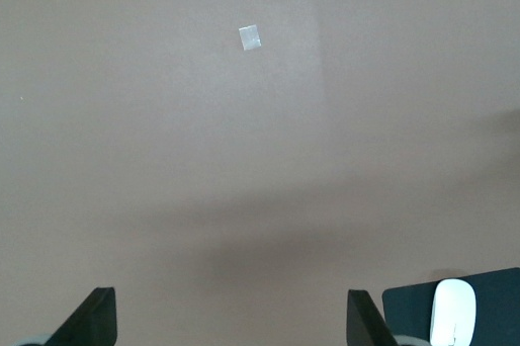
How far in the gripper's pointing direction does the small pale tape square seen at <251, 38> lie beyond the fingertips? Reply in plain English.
For the fingertips to be even with the small pale tape square seen at <251, 38>, the arm must advance 0.377 m.

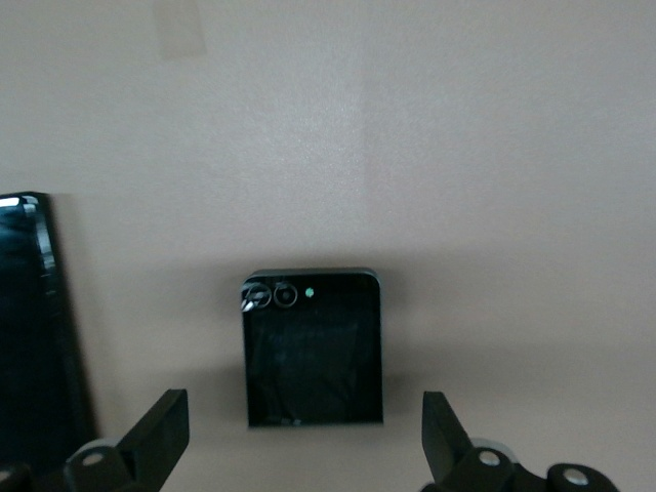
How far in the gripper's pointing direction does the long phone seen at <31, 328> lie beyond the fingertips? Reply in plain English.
For the fingertips to be even with the long phone seen at <31, 328>, the arm must advance 0.041 m.

